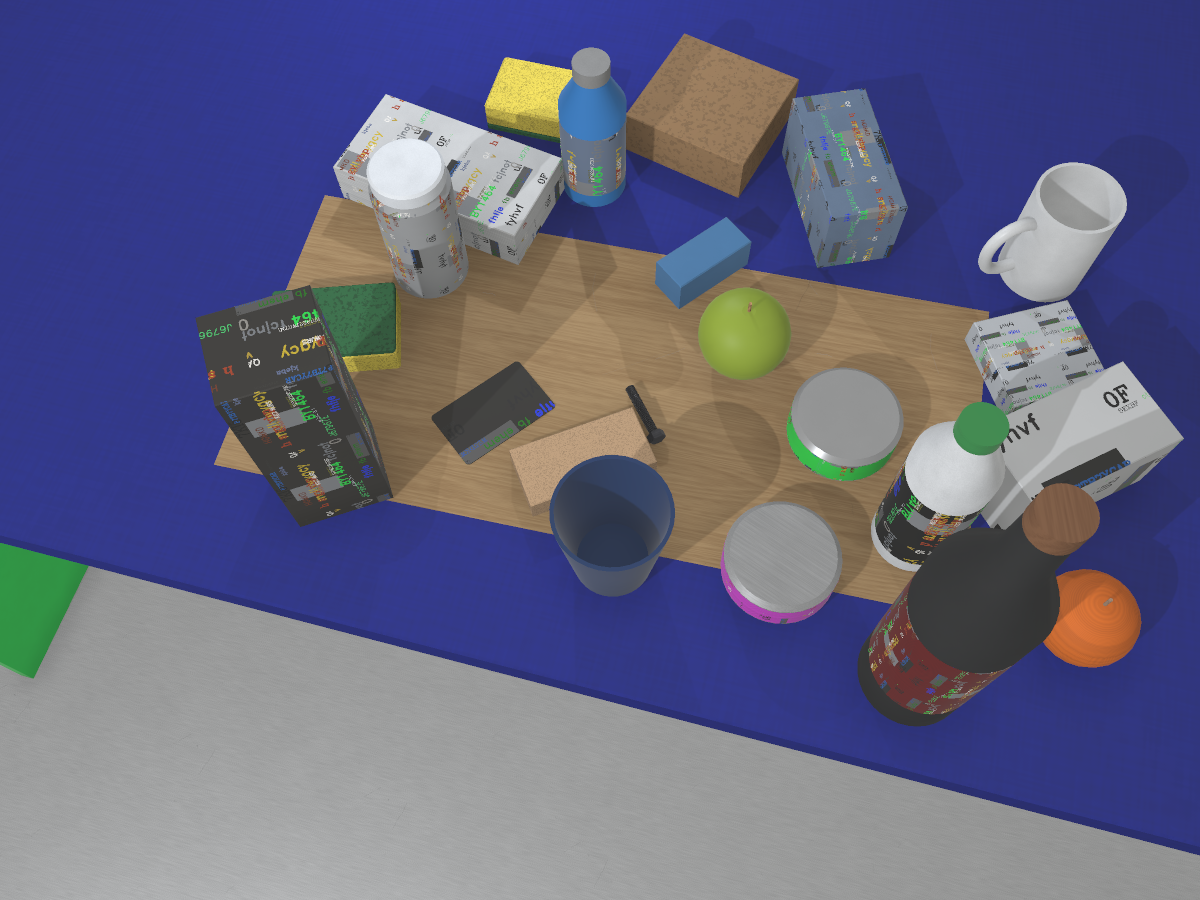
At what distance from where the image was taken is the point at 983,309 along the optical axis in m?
0.91

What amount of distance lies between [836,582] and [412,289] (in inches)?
16.41

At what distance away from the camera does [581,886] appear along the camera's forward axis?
1.51 m

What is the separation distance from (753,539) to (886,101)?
1.544 ft

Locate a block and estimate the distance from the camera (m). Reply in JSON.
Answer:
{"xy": [702, 262], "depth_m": 0.896}

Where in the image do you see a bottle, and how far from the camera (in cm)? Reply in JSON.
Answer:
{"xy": [593, 131], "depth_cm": 87.7}

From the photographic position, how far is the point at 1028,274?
0.89 m

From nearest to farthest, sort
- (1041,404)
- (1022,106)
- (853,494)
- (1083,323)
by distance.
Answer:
(1041,404) → (853,494) → (1083,323) → (1022,106)

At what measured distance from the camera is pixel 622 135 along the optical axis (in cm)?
90.3

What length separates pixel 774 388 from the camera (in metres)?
0.88

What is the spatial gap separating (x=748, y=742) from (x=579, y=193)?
936 mm

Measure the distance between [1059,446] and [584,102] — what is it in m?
0.44

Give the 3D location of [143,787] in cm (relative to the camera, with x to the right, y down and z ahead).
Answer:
(-65.5, 48.4, 157.2)

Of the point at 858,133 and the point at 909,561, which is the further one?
the point at 858,133

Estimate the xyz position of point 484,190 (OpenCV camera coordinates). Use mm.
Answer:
(-97, -218, 921)

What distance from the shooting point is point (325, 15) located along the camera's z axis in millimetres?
1068

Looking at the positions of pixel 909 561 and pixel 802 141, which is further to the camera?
pixel 802 141

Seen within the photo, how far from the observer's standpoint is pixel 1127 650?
29.24 inches

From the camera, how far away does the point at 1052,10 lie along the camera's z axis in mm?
1057
